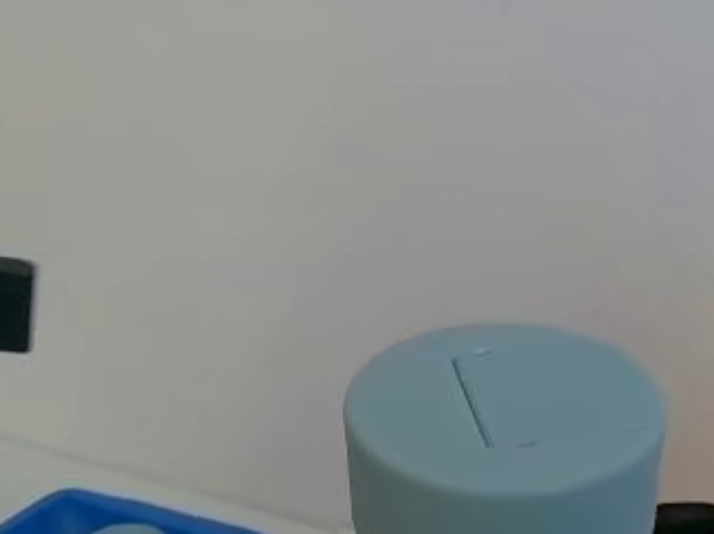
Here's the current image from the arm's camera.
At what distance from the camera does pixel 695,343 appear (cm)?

around 43.3 cm

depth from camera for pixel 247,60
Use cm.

around 52.7 cm

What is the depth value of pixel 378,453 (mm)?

around 108 mm

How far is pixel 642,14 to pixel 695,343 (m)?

around 0.166 m

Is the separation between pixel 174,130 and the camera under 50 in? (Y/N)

Y

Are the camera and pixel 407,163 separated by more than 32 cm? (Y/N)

Y

